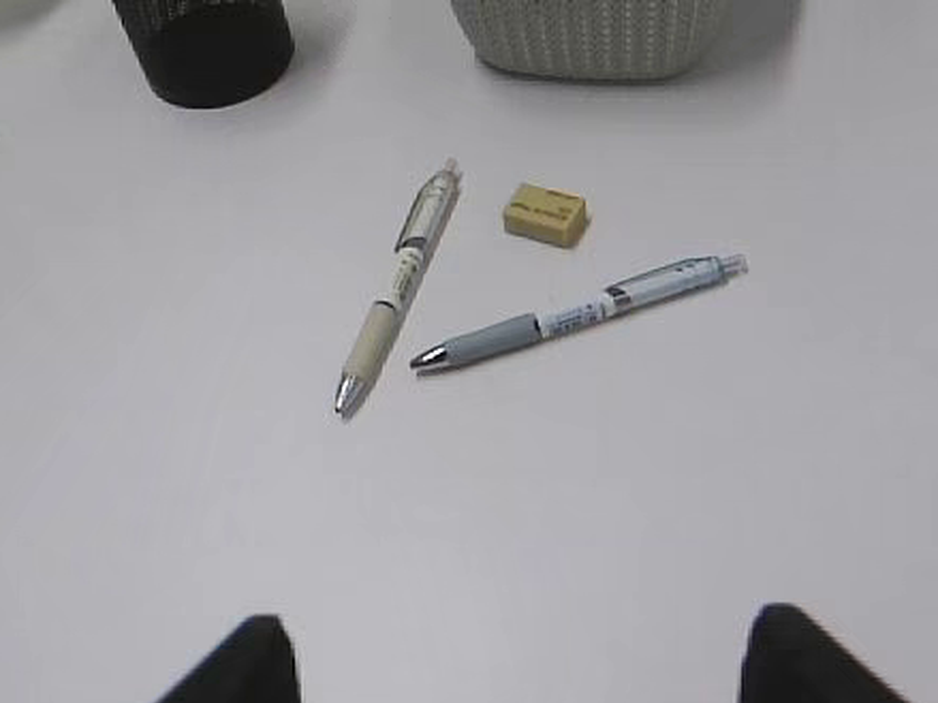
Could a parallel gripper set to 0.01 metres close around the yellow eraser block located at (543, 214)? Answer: no
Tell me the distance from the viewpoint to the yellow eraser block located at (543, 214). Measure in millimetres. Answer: 449 millimetres
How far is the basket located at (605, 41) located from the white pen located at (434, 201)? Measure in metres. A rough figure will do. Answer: 0.11 metres
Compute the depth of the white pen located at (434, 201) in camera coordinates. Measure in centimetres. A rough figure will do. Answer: 47 centimetres
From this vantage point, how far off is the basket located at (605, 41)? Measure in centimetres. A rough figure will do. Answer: 48 centimetres
